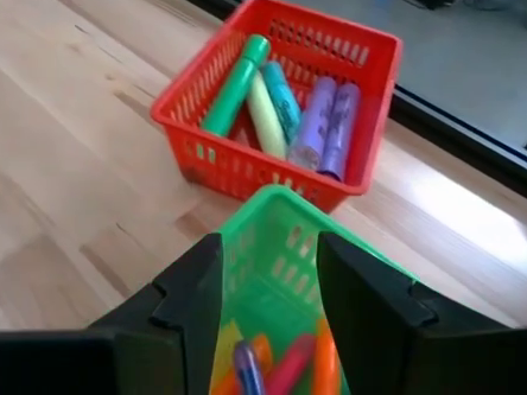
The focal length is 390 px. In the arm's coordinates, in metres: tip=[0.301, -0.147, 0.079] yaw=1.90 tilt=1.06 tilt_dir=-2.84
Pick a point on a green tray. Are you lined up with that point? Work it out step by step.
Green tray: at (279, 241)
Spot straight below the gripper: (250, 341)
Gap right in the picture ≈ 0.012 m
Gap up in the picture ≈ 0.039 m
Picture right, in the arm's axes = (cos(yaw), sin(yaw)) = (cos(1.90), sin(1.90)) = (-0.323, 0.946)
Picture up, in the arm's axes = (-sin(yaw), cos(yaw)) = (-0.946, -0.323)
Move = gap right × picture right + gap up × picture up = 0.012 × (-0.323, 0.946) + 0.039 × (-0.946, -0.323) = (-0.041, -0.001) m
Goal = tip + move = (0.301, -0.147) + (-0.041, -0.001) = (0.260, -0.148) m
Length of the move = √((-0.041)² + (-0.001)²) = 0.041 m
Lined up (within 0.02 m)? 0.041 ≥ 0.02, so no
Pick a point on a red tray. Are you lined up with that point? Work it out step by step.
Red tray: at (279, 87)
Spot straight below the gripper: (250, 341)
Gap right in the picture ≈ 0.022 m
Gap up in the picture ≈ 0.171 m
Picture right, in the arm's axes = (cos(yaw), sin(yaw)) = (cos(1.90), sin(1.90)) = (-0.323, 0.946)
Picture up, in the arm's axes = (-sin(yaw), cos(yaw)) = (-0.946, -0.323)
Move = gap right × picture right + gap up × picture up = 0.022 × (-0.323, 0.946) + 0.171 × (-0.946, -0.323) = (-0.169, -0.034) m
Goal = tip + move = (0.301, -0.147) + (-0.169, -0.034) = (0.132, -0.181) m
Length of the move = √((-0.169)² + (-0.034)²) = 0.172 m
Lined up (within 0.02 m)? 0.172 ≥ 0.02, so no
